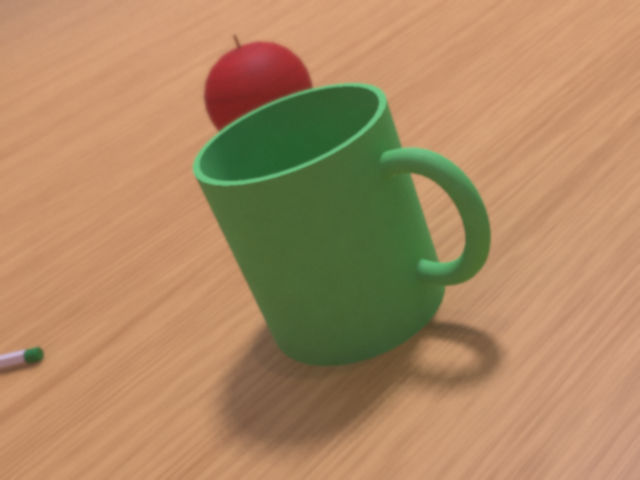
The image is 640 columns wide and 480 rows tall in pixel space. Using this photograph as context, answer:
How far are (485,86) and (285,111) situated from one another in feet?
0.719

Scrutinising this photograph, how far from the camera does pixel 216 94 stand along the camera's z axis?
20.74 inches

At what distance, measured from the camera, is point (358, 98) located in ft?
1.094

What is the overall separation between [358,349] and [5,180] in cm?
53.2

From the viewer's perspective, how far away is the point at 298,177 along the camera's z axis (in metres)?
0.278

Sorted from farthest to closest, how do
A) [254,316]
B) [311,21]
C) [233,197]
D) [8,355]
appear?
[311,21]
[8,355]
[254,316]
[233,197]

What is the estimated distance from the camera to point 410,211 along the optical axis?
1.024 feet

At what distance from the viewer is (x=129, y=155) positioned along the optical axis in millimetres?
664

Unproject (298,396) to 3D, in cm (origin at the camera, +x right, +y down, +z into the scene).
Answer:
(-0.9, 6.5, 31.6)

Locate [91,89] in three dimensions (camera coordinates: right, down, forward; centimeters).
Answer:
(-28.2, -18.6, 93.3)

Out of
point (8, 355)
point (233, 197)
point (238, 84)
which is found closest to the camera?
point (233, 197)

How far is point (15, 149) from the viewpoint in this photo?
81.6cm

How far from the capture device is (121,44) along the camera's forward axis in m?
1.114

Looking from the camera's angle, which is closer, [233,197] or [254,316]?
[233,197]

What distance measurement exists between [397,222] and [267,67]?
0.250 m

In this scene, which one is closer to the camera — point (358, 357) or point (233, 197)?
point (233, 197)

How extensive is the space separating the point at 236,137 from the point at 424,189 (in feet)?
0.424

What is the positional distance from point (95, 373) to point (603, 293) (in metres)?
0.247

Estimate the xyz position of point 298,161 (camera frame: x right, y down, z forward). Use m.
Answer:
(-0.010, -0.038, 0.363)

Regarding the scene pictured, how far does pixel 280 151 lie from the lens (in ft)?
1.177

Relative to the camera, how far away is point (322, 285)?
0.302 metres

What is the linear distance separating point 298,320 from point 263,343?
0.047 m
